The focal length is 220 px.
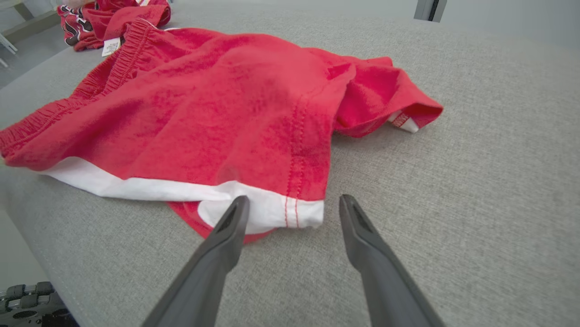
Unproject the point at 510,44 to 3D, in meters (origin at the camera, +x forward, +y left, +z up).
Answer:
(0.233, -0.243, 0.152)

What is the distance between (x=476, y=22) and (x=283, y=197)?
0.709 meters

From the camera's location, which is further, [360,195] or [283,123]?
[360,195]

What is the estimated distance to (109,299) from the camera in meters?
0.126

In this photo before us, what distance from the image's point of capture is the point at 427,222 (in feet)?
0.401

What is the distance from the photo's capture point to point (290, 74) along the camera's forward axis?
0.118 meters

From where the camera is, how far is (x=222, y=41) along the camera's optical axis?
17.1cm

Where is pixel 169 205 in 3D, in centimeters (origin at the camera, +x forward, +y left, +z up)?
(14.9, 8.1, -1.5)

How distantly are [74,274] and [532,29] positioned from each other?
2.749 ft

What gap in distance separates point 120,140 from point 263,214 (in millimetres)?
137

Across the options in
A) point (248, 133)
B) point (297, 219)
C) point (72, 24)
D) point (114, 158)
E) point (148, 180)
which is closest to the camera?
point (297, 219)

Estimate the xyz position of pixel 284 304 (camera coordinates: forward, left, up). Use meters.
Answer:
(0.112, 0.003, -0.061)

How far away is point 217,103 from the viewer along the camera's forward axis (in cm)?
13.8

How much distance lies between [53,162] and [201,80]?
135 mm

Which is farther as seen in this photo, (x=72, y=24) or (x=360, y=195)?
(x=72, y=24)

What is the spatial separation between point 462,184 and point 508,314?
69mm

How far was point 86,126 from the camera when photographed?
158 millimetres

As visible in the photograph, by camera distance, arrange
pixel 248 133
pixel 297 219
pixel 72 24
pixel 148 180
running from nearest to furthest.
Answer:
pixel 297 219 < pixel 248 133 < pixel 148 180 < pixel 72 24

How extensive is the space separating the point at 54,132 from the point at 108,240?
0.308 feet

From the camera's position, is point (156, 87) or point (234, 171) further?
point (156, 87)

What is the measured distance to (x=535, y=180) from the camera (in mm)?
129

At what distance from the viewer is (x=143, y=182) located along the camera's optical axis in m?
0.141

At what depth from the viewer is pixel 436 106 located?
0.138m
